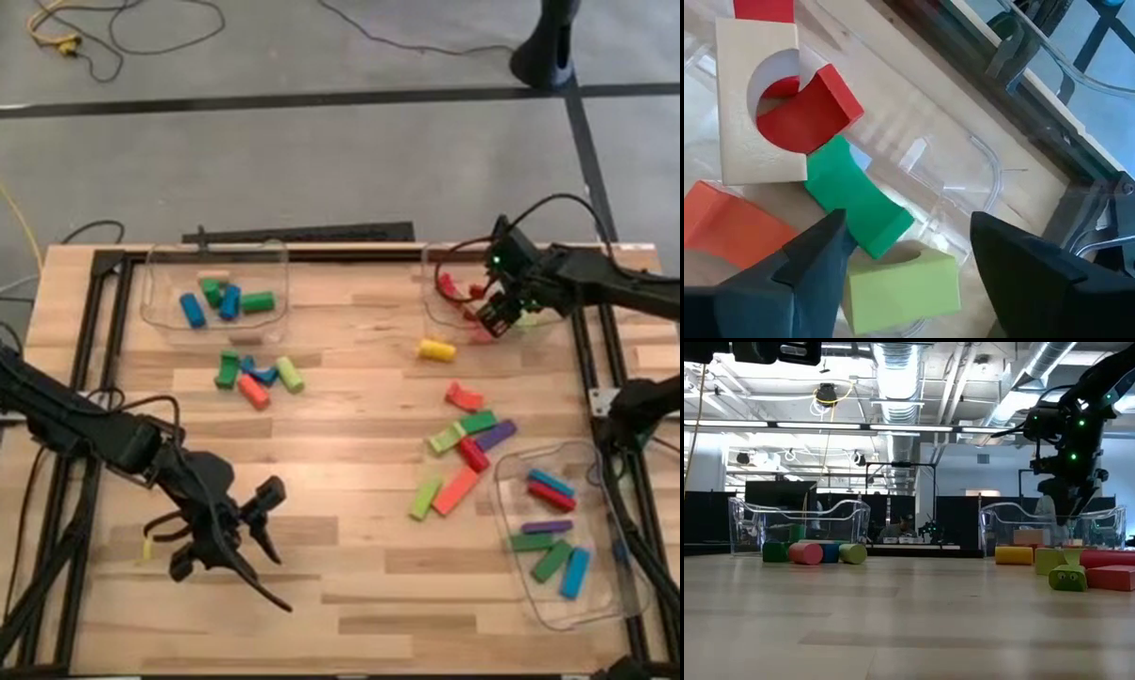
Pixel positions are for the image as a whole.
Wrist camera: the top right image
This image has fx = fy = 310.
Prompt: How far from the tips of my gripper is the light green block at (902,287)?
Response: 61 mm

